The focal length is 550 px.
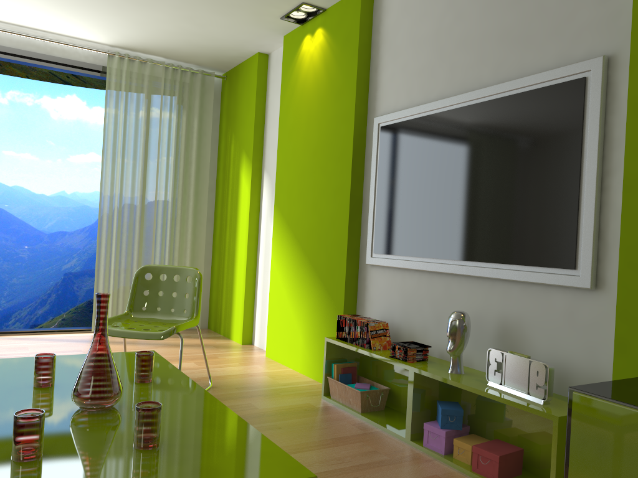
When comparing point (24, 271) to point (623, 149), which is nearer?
point (623, 149)

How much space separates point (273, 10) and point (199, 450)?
11.0ft

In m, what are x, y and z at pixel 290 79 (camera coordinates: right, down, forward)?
(-0.23, -1.27, 4.40)

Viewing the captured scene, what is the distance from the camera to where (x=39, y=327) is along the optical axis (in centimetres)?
1046

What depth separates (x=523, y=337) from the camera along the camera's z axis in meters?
2.50

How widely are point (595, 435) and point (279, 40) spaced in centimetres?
397

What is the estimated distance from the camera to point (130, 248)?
204 inches

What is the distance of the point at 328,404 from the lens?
3.28m

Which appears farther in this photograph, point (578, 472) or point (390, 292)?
point (390, 292)

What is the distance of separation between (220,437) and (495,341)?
4.86ft

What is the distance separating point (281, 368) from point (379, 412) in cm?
120

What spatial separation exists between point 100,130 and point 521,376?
404 inches

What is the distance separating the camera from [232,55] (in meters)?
5.08

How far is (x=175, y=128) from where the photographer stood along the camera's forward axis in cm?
535

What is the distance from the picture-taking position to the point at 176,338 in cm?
509

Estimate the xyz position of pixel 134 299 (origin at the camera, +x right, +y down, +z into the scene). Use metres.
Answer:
(-1.17, 0.39, 3.51)

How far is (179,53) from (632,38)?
4049 millimetres

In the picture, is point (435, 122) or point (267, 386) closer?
point (435, 122)

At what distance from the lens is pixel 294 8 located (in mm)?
3975

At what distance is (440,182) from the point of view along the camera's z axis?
9.75 feet

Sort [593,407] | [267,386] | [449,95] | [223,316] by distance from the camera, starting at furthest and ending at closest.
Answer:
[223,316], [267,386], [449,95], [593,407]

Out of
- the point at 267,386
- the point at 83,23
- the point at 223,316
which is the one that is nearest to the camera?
the point at 267,386

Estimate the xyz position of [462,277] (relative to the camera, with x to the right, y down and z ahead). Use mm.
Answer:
(738, 197, 2840)
